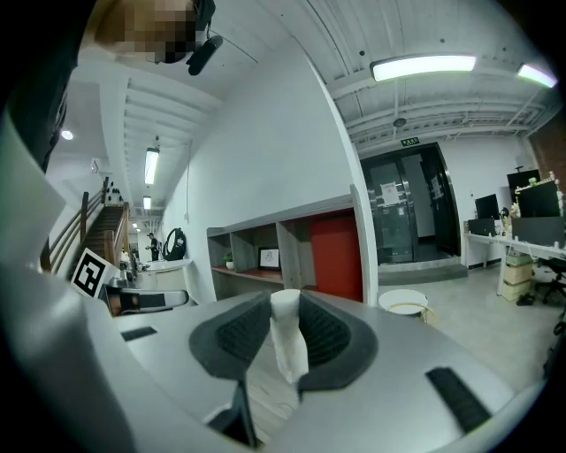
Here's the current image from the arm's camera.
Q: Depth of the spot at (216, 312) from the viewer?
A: About 0.06 meters.
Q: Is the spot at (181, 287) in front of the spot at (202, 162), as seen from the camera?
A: Yes.
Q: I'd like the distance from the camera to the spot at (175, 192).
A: About 2.19 meters.
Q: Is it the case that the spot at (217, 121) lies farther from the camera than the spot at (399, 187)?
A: No.
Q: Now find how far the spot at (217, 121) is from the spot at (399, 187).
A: About 3.35 meters.
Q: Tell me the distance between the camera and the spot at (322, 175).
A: About 0.50 meters.
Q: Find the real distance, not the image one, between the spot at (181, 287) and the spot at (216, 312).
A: About 1.58 meters.
